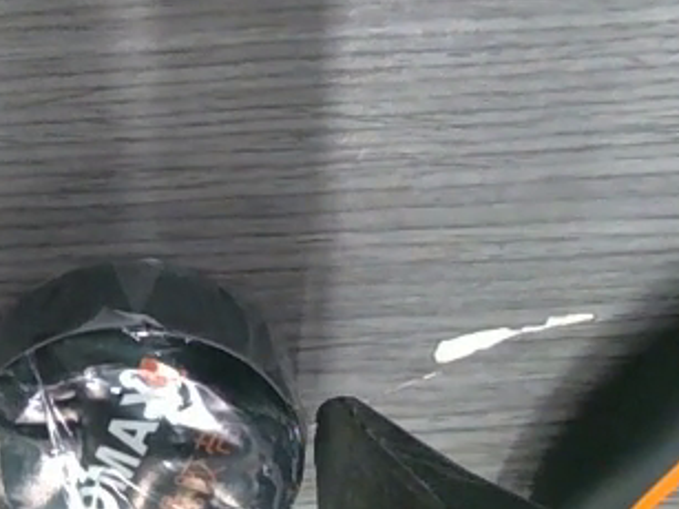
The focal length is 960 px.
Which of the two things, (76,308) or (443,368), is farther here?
(443,368)

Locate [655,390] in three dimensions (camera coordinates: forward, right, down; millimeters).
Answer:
(163, 48, 22)

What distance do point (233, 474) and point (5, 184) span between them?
5.5cm

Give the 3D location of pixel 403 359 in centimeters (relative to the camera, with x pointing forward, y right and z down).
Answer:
(16.5, 1.0, 1.8)

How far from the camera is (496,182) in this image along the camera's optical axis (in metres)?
0.153

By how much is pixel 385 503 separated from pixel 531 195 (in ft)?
0.193

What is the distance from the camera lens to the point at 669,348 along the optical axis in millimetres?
166

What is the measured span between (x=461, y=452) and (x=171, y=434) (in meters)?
0.061

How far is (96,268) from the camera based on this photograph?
14.1 centimetres

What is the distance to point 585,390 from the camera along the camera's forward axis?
0.574ft

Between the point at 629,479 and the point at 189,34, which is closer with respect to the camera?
the point at 189,34

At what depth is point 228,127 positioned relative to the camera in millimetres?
139

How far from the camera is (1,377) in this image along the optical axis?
130 mm

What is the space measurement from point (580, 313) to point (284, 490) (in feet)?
0.187

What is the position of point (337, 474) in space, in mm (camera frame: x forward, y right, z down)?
(138, -1, 31)

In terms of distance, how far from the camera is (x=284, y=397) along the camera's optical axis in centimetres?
14.0

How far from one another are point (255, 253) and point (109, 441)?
3.7cm

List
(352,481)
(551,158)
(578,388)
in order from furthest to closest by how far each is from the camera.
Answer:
(578,388) > (551,158) > (352,481)

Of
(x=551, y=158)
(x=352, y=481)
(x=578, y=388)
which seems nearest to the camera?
(x=352, y=481)

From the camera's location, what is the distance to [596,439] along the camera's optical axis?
0.168 metres

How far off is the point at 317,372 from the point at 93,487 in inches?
1.70

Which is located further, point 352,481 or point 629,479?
point 629,479

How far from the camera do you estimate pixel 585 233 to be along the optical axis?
0.160 m
